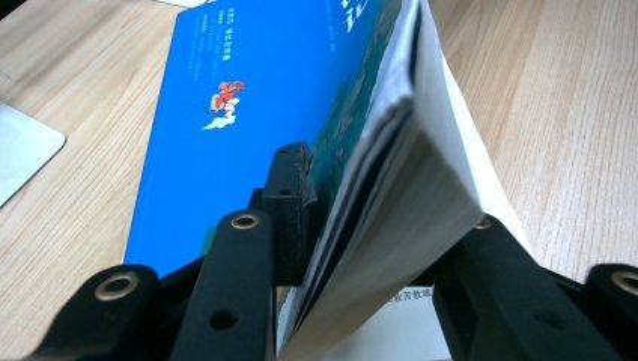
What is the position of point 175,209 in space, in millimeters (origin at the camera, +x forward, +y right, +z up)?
(152, -67, -14)

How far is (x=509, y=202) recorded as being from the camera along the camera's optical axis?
15.5 centimetres

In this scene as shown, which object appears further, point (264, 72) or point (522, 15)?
point (522, 15)

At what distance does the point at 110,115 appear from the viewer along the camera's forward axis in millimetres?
242

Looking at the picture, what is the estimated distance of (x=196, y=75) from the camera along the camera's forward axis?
196 mm

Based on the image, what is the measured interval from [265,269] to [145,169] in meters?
0.14

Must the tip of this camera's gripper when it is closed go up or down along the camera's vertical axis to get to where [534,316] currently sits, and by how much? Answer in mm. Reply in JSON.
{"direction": "down", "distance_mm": 20}

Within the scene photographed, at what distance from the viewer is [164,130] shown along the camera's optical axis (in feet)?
0.59

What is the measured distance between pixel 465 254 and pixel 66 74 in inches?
13.60

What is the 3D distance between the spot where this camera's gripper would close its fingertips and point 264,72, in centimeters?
9.9

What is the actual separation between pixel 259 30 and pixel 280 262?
0.16 metres

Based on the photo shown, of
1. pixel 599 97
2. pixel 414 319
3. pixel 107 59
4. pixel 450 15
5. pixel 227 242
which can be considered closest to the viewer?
pixel 227 242

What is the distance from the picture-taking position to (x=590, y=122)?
0.17 m

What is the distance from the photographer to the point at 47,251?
0.19 m

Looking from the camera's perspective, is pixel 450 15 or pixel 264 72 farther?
pixel 450 15

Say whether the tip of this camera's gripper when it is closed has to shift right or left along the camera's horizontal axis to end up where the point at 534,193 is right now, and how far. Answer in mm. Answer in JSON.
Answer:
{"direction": "right", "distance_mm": 93}

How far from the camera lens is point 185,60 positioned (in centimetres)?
20.6

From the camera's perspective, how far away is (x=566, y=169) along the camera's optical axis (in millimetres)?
158

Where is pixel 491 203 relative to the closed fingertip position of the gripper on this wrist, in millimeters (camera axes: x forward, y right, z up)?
(44, 73, -9)

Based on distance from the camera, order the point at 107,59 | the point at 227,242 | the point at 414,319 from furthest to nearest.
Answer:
the point at 107,59, the point at 414,319, the point at 227,242

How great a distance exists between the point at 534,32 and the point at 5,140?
0.38 metres

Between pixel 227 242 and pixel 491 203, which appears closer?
pixel 227 242

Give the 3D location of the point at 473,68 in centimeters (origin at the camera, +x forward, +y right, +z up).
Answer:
(20.1, 9.5, 7.0)

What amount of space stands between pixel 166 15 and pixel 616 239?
36.0 cm

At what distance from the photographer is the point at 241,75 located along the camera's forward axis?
0.602 ft

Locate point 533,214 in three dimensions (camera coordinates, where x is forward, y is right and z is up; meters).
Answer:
(0.150, 0.099, -0.016)

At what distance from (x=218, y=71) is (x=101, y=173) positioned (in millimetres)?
106
